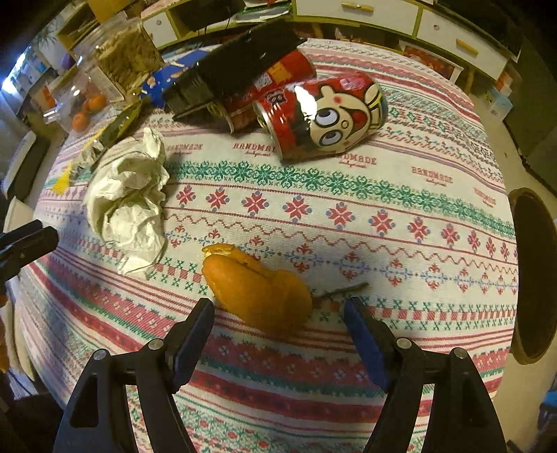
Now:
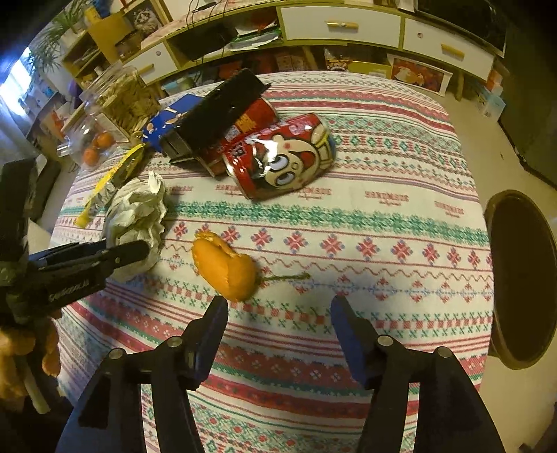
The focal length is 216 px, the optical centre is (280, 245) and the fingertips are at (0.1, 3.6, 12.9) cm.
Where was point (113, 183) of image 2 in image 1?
[102, 142]
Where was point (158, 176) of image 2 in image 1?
[157, 134]
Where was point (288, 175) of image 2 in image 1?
[336, 134]
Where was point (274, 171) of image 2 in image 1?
[320, 127]
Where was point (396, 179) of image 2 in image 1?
[439, 159]
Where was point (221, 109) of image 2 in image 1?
[251, 54]
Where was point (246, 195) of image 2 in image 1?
[280, 154]
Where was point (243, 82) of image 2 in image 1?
[275, 30]
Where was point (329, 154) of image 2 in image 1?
[379, 118]
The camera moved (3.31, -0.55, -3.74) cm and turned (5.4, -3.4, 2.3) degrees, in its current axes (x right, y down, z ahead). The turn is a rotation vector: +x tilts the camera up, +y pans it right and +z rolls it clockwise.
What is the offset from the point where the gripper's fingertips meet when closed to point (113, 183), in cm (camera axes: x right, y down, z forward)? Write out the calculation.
Same point in image 1: (102, 142)
Lens distortion: too large to triangulate
Estimated depth ≈ 20.0 cm
Right of the camera ≈ -20.7 cm
Down from the camera ≈ -7.7 cm
Offset = (right, down, depth) - fingertips = (-20.7, -7.7, 20.0) - (0.1, 3.6, 12.9) = (-20.8, -11.3, 7.1) cm
Would the fingertips close on that exact spot? no
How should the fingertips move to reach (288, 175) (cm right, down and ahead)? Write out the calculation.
Same point in image 1: (336, 134)
Lens distortion: too large to triangulate
Estimated depth ≈ 16.0 cm
Right of the camera ≈ 0.7 cm
Down from the camera ≈ -5.4 cm
Offset = (right, down, depth) - fingertips = (0.7, -5.4, 16.0) - (0.1, 3.6, 12.9) = (0.6, -9.0, 3.1) cm
Would the fingertips close on that exact spot? no
